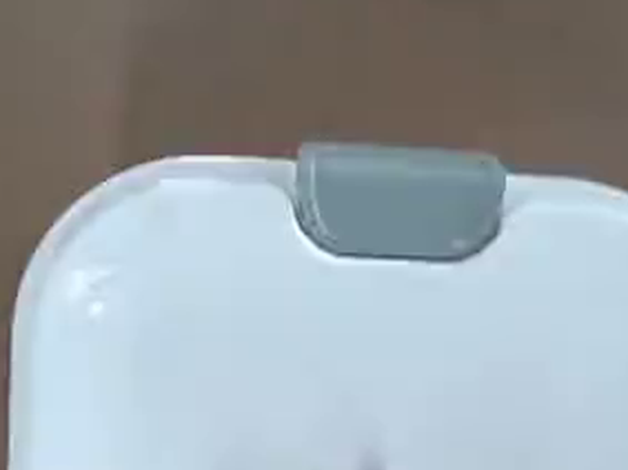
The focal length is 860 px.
### Is the spot at (160, 78) further away from the camera than the spot at (529, 366)?
Yes.

### is the spot at (573, 23) nearer to camera compared to the spot at (207, 380)
No.

### depth from camera for the spot at (365, 448)
Use inches. Roughly is fine.
11 in.

### I want to know how far the spot at (420, 329) is from the camera. Use inches. Roughly is fine.
11 in.

### Give me the range from the camera to the spot at (294, 353). Use inches. Roughly is fine.
11 in.

